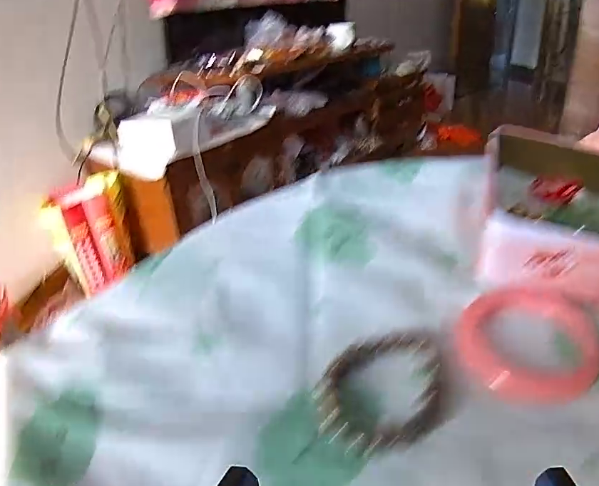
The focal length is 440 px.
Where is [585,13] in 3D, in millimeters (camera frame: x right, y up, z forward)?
(1706, 1695, 2202)

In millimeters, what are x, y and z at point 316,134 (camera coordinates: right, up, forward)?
(51, 407, 1609)

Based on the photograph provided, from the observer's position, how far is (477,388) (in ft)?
0.586

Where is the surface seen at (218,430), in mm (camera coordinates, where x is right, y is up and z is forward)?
(-36, -75, 169)

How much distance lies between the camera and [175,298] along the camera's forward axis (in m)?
0.242

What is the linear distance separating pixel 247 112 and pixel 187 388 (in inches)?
45.74

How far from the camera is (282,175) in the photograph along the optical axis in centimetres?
146.3

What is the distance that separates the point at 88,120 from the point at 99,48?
23.4cm

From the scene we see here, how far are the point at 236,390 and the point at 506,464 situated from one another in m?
0.121

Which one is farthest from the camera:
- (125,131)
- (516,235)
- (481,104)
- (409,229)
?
(481,104)

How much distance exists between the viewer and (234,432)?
169mm

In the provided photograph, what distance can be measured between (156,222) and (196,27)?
67.1 centimetres

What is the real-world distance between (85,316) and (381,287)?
0.177 meters

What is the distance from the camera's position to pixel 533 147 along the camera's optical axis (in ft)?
1.057

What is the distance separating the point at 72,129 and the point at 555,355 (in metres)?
1.425

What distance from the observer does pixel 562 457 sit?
0.141 m

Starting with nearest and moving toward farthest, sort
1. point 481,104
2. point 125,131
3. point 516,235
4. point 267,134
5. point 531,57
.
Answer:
1. point 516,235
2. point 125,131
3. point 267,134
4. point 481,104
5. point 531,57

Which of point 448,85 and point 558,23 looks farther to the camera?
point 558,23

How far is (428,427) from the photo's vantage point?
16.4 centimetres

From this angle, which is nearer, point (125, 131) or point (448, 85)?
point (125, 131)

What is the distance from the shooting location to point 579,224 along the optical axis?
250 mm

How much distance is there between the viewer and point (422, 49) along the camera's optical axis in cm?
260.1
